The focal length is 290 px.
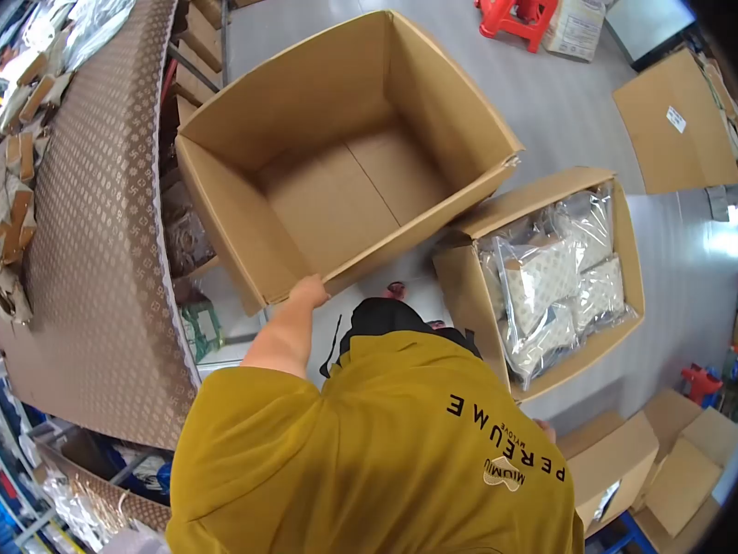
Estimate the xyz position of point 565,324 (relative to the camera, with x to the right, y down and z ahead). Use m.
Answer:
(0.671, 0.154, 0.789)

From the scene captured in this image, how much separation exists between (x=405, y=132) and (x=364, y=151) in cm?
20.8

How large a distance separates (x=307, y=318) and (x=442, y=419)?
0.317 metres

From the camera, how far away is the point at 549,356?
2.634 ft

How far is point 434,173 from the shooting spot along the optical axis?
1.184m

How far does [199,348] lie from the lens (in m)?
1.080

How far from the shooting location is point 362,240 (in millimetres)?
1237

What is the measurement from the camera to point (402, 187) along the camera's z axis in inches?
47.91

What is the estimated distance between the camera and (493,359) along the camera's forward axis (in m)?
0.763

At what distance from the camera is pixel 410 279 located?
124.7 cm

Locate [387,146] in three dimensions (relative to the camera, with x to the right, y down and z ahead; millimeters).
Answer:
(91, -593, 1194)

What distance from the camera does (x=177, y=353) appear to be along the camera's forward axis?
19.85 inches

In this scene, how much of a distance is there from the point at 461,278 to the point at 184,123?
37.31 inches

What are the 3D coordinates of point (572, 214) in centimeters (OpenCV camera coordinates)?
(72.8, -22.4, 80.5)

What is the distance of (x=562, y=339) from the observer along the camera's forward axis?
803 mm
